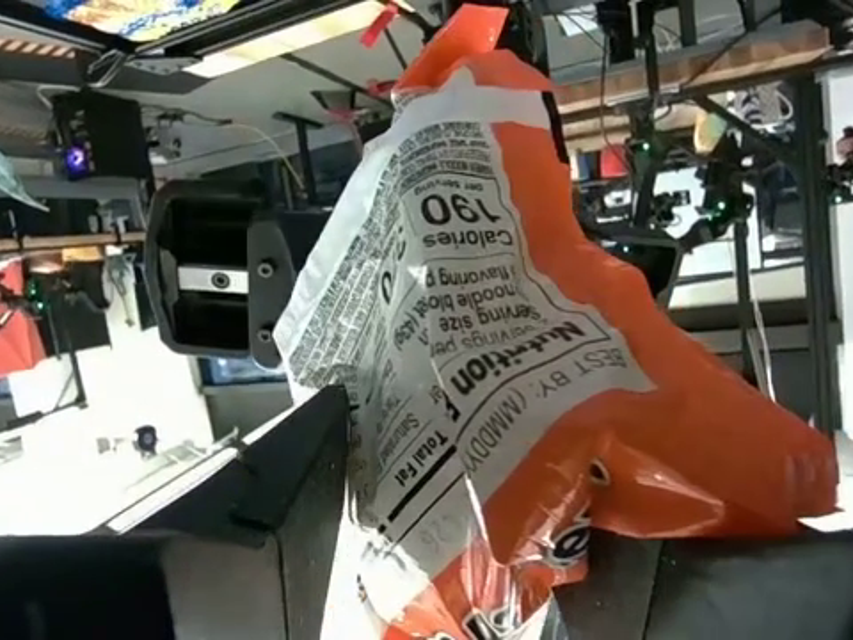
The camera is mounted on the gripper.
In the wrist view, how should the gripper be shifted to sit in line with the packet at (534, 358) in centimetres? Return JSON. Positive means right and up.

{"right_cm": 1.0, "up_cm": 2.2}

